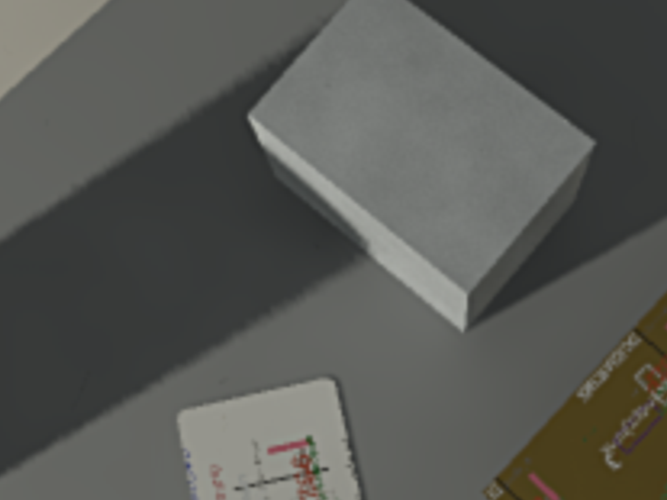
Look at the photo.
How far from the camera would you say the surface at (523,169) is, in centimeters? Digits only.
41.4
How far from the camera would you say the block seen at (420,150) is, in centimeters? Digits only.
41.7
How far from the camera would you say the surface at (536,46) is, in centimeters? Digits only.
50.0
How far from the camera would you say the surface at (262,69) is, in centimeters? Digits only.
50.6
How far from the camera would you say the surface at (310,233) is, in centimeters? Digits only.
49.3
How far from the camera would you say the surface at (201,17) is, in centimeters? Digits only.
51.2
